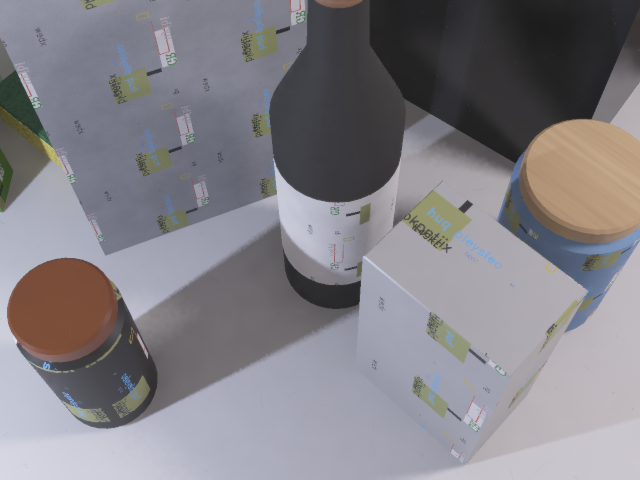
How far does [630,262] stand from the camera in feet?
2.18

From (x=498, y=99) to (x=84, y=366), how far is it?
1.146 ft

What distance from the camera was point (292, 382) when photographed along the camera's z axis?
625 millimetres

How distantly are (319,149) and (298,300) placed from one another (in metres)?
0.20

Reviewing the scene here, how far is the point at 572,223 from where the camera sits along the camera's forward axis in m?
0.51

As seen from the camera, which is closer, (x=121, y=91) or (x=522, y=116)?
(x=121, y=91)

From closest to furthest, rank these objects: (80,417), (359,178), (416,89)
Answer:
(359,178) < (80,417) < (416,89)

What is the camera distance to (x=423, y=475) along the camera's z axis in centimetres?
59.4

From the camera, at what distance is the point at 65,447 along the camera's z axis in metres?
0.60

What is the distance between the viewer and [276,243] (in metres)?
0.68

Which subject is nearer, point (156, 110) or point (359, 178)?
point (359, 178)

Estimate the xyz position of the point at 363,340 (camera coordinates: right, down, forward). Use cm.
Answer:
(2.7, 6.4, 57.4)

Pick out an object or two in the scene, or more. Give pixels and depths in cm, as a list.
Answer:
- jar [83,342]: 49.3 cm

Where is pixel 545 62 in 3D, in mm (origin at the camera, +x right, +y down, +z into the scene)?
(149, -117, 601)

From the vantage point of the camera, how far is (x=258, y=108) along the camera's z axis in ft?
1.95

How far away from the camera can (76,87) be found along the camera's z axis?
511mm

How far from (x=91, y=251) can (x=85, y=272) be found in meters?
0.17

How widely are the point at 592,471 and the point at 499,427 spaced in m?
0.07
